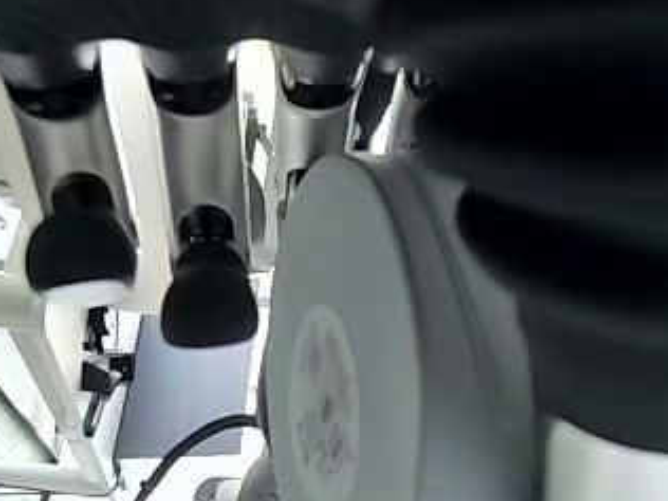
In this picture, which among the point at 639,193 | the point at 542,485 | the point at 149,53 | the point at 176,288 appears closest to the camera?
the point at 639,193

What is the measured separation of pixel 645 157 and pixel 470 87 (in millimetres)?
17

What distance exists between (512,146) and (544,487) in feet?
0.140

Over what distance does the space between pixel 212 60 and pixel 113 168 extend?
3.0cm

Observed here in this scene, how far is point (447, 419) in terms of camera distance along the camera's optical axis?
0.076 metres

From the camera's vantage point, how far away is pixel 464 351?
0.251 feet

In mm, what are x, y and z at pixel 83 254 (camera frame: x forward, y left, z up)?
(121, 46, -1)

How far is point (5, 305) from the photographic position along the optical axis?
24.01 inches

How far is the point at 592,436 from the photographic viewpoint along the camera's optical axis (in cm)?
6.3

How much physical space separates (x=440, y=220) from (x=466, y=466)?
2.9 cm

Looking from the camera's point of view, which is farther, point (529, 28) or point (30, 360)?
point (30, 360)

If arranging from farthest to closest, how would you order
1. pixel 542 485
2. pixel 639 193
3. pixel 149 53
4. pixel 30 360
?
pixel 30 360 > pixel 149 53 > pixel 542 485 > pixel 639 193

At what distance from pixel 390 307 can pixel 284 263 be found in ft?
0.127

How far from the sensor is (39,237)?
0.394ft

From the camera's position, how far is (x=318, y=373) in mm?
102

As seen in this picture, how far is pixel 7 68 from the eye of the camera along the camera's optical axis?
0.346ft

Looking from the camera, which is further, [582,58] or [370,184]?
[370,184]

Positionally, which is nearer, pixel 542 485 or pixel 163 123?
pixel 542 485

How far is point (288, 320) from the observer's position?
114mm

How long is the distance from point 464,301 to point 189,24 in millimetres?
48

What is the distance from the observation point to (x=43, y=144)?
0.395 ft

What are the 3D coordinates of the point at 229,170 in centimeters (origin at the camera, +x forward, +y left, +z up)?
(13.7, 2.1, 1.5)

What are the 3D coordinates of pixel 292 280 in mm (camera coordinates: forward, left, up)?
(113, 7, -5)
